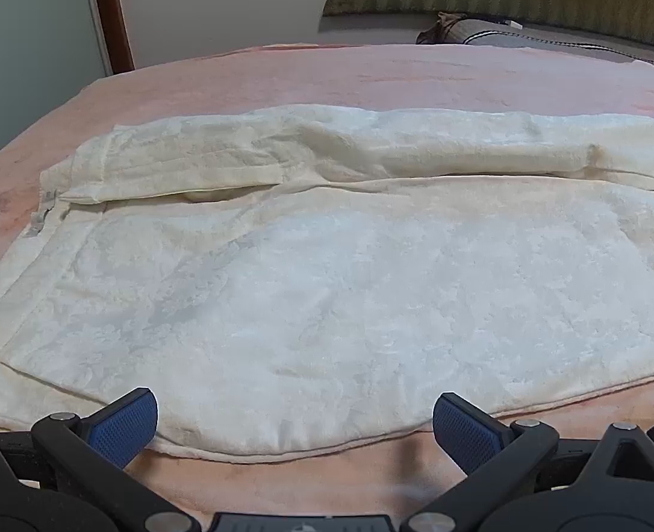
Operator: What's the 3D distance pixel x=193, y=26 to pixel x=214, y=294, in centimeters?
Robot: 156.7 centimeters.
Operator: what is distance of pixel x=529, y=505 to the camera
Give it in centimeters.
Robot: 6.2 centimeters.
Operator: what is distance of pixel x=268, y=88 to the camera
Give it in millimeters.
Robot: 595 millimeters.
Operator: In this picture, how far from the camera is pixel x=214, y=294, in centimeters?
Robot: 23.0 centimeters.
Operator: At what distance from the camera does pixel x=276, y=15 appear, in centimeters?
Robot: 140.6 centimeters.
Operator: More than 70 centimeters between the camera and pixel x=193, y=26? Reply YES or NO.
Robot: YES.
